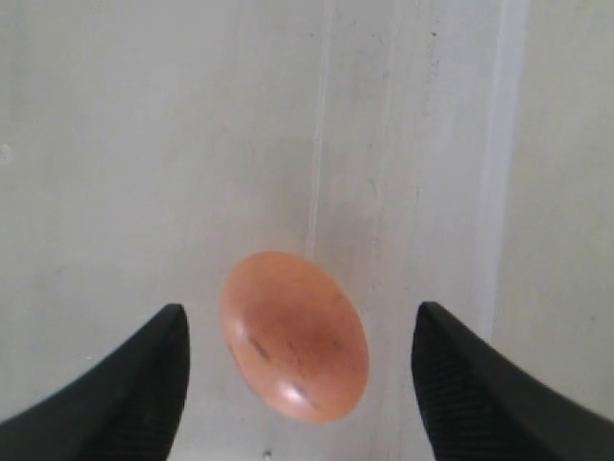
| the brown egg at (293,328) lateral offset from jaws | 3 mm left |
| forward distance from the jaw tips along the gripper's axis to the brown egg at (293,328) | 19 mm |
